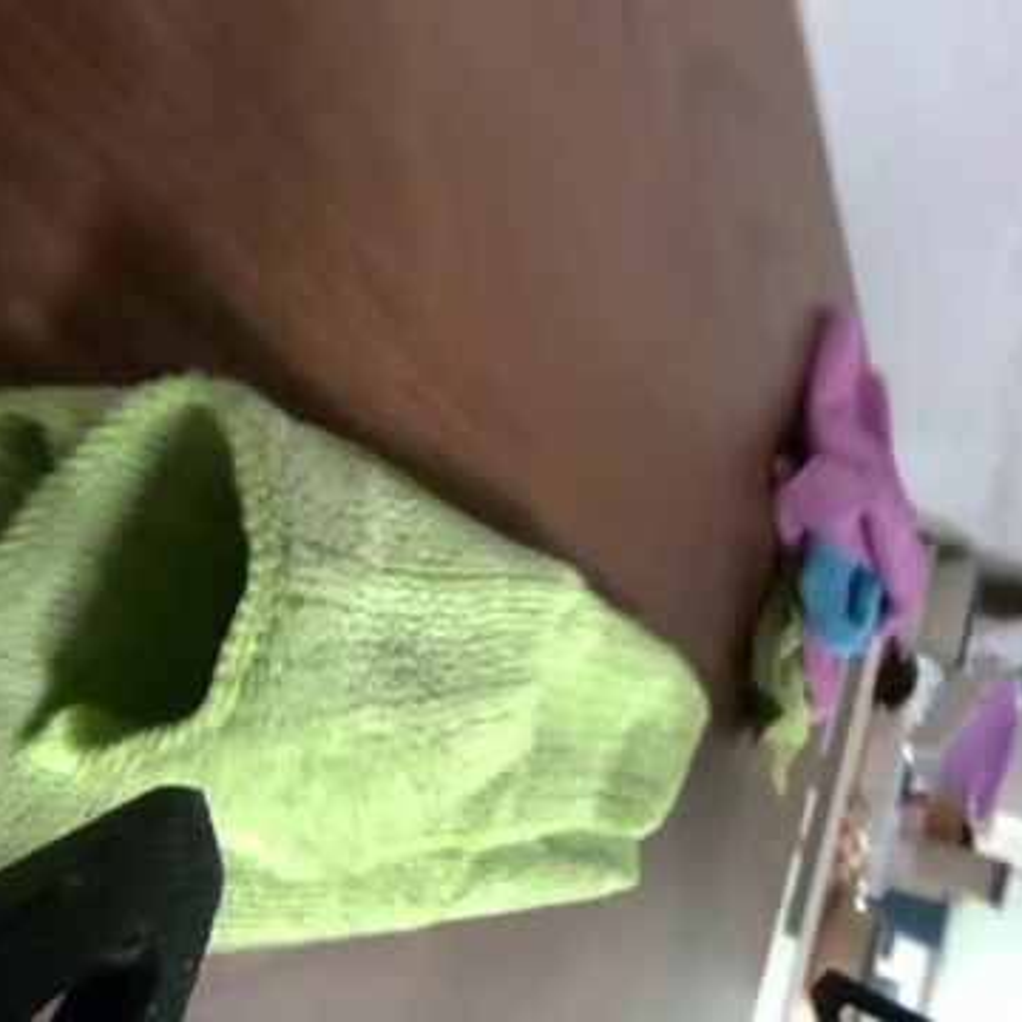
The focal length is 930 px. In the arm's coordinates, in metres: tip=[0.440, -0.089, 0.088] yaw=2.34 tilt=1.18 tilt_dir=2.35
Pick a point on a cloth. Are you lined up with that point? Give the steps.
Cloth: pixel (171, 600)
Going straight down, the gripper lands at: (1, 634)
Offset right in the picture ≈ 0.026 m
Offset up in the picture ≈ -0.008 m (measured parallel to the ground, though from here the point appears above the landing spot)
Picture right, in the arm's axes = (cos(yaw), sin(yaw)) = (cos(2.34), sin(2.34)) = (-0.696, 0.718)
Picture up, in the arm's axes = (-sin(yaw), cos(yaw)) = (-0.718, -0.696)
Move = offset right × picture right + offset up × picture up = 0.026 × (-0.696, 0.718) + (-0.008) × (-0.718, -0.696) = (-0.012, 0.024) m
Goal = tip + move = (0.440, -0.089) + (-0.012, 0.024) = (0.428, -0.065) m
Length of the move = √((-0.012)² + 0.024²) = 0.027 m
Lined up (within 0.02 m)? 0.027 ≥ 0.02, so no
